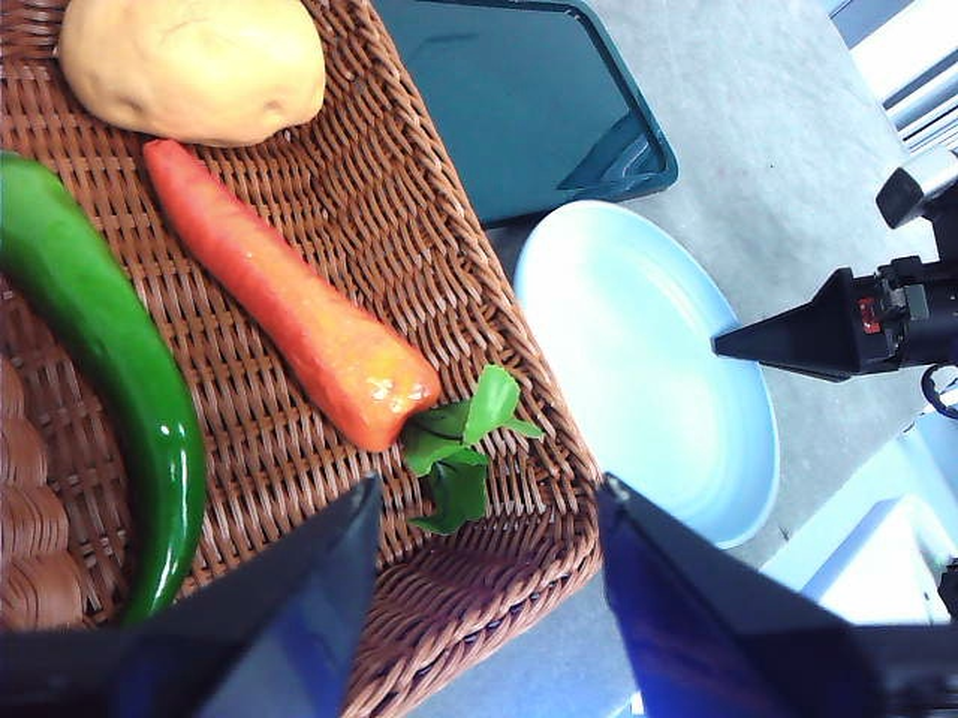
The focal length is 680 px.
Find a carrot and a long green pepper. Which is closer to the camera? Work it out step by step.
Carrot: pixel (286, 307), depth ≈ 24.6 cm
Long green pepper: pixel (105, 361), depth ≈ 20.7 cm
Depths: 20.7 < 24.6
Closer: long green pepper
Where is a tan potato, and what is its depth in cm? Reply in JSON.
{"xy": [196, 68], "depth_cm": 23.7}
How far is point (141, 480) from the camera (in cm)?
21.1
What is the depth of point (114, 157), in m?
0.263
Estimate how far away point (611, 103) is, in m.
0.501
